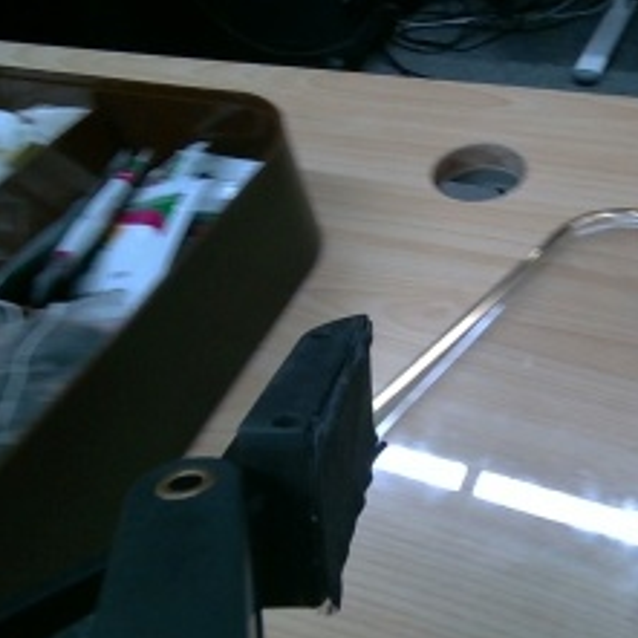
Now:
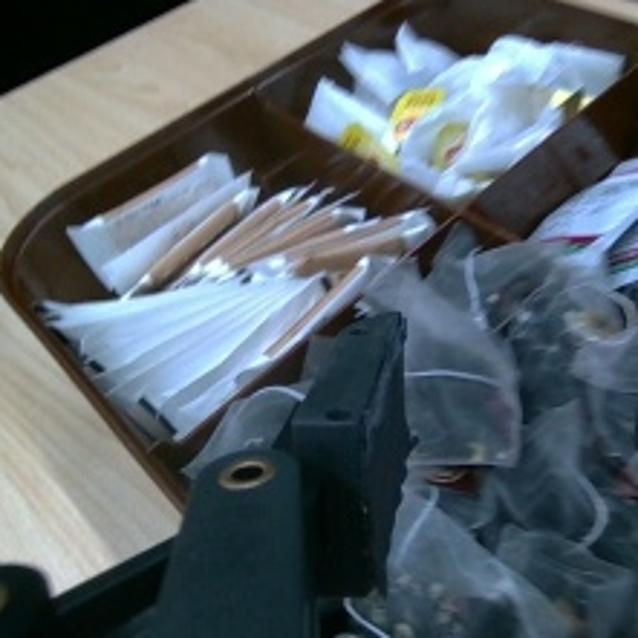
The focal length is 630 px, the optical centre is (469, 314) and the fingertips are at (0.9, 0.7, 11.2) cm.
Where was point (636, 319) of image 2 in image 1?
[20, 316]
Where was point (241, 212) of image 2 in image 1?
out of view
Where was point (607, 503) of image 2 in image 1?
out of view
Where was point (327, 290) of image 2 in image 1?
out of view
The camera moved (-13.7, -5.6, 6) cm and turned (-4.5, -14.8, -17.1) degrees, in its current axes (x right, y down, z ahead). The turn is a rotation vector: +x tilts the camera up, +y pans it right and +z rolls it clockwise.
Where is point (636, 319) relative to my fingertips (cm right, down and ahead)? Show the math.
Match in image 1: (20, 316)
Lens distortion: small
With the camera's turn undone = (20, 316) rotated by (4.5, 14.8, 17.1) degrees = (249, 176)
Parallax in x = 249 - 636 = -387 px
Pixels from centre = 249 - 469 = -220 px
Depth = (focal length * move right - pixels from centre * move ahead) / parallax = (630 * (-13.7) - (-220) * 6) / (-387) = (-8631 - (-1320)) / (-387) = -7311 / (-387) = 18.9 cm
Right of the camera = (x - centre x) * depth / focal length = (636 - 469) * 18.9 / 630 = 5.0 cm
Down from the camera = (y - centre y) * depth / focal length = (319 - 314) * 18.9 / 630 = 0.1 cm
Offset = (right, down, depth) - fingertips = (5.0, 0.1, 18.9) - (0.9, 0.7, 11.2) = (4.1, -0.6, 7.7) cm
Between the fingers? no
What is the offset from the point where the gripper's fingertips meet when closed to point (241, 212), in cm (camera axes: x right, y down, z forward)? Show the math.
Match in image 1: out of view, so can't triangulate
Estimated depth ~ 25.5 cm
Right of the camera = (x - centre x) * depth / focal length = (241 - 469) * 25.5 / 630 = -9.2 cm
Down from the camera = (y - centre y) * depth / focal length = (212 - 314) * 25.5 / 630 = -4.1 cm
Offset = (right, down, depth) - fingertips = (-9.2, -4.1, 25.5) - (0.9, 0.7, 11.2) = (-10.1, -4.8, 14.3) cm
Between the fingers? no
